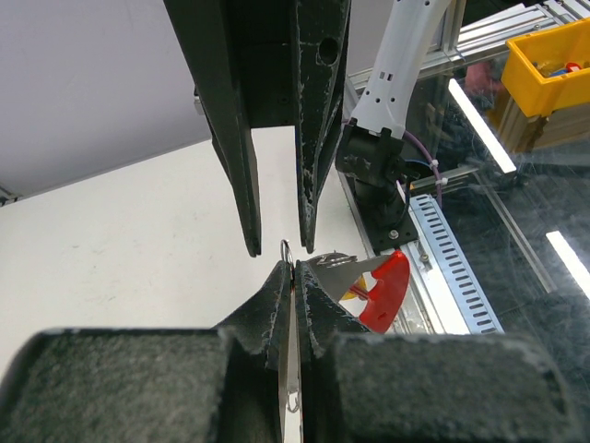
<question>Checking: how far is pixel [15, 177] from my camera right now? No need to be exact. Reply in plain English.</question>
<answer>78 cm.</answer>
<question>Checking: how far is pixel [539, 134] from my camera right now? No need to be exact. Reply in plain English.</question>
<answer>58 cm.</answer>
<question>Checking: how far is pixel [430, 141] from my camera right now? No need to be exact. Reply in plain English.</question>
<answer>62 cm.</answer>
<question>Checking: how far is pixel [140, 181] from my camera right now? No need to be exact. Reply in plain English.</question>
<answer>71 cm.</answer>
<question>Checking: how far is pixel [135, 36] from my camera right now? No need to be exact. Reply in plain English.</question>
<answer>58 cm.</answer>
